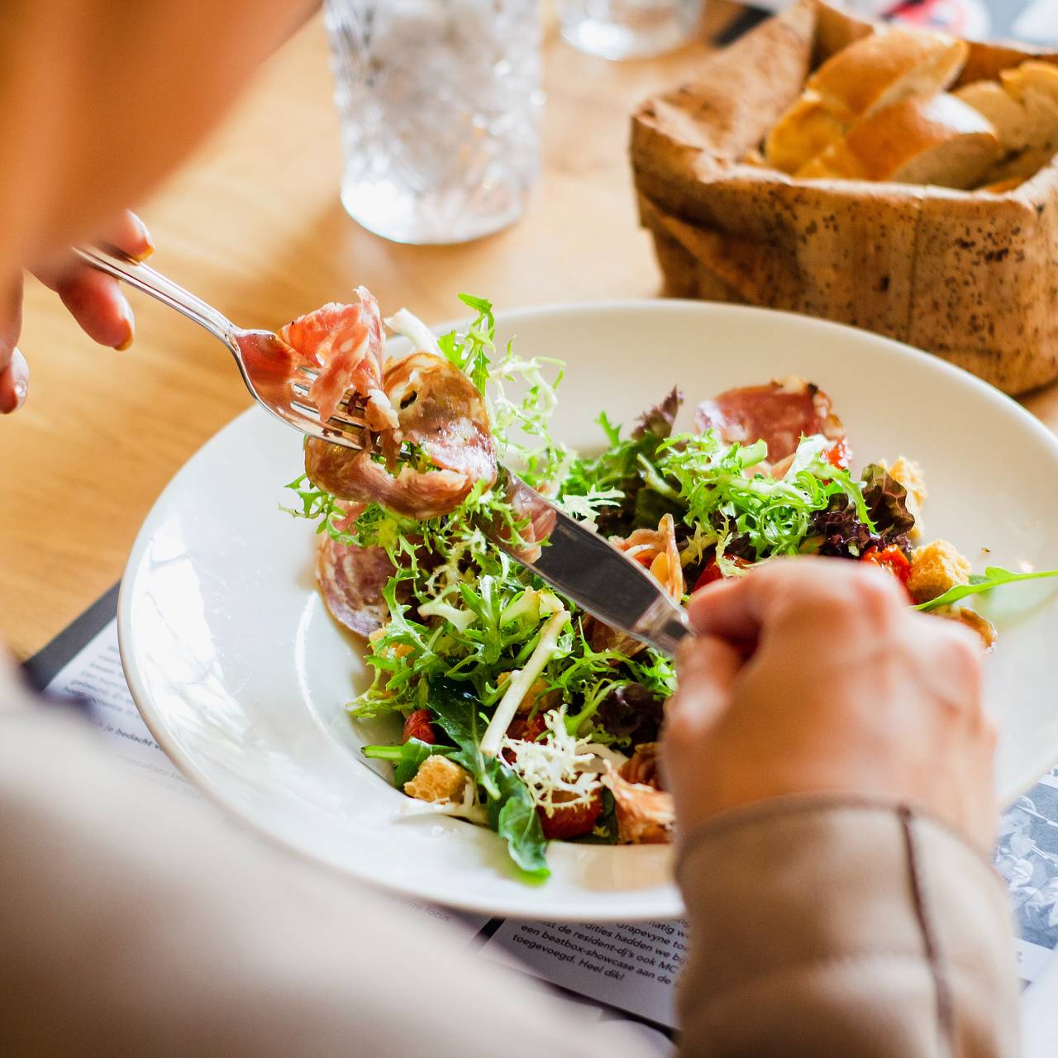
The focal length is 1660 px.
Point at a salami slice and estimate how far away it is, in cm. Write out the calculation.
Position in the image: (426, 426)
Opposite edges: (339, 496), (483, 399)
Size in the image = √((483 − 339)² + (496 − 399)²) = 174 px
True size ≈ 5.7 cm
Depth = focal length × true size / size in the image = 1660 × 5.7 / 174 = 54.4 cm
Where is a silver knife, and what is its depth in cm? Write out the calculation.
Position in the image: (590, 570)
Opposite edges: (495, 486), (679, 642)
Size in the image = √((679 − 495)² + (642 − 486)²) = 241 px
True size ≈ 7.9 cm
Depth = focal length × true size / size in the image = 1660 × 7.9 / 241 = 54.4 cm
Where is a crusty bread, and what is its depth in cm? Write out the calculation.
Position in the image: (914, 146)
Opposite edges: (798, 173), (997, 135)
Size in the image = √((997 − 798)² + (173 − 135)²) = 203 px
True size ≈ 8.6 cm
Depth = focal length × true size / size in the image = 1660 × 8.6 / 203 = 70.3 cm
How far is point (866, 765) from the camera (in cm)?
38.4
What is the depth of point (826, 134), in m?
0.74
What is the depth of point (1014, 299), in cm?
64.9
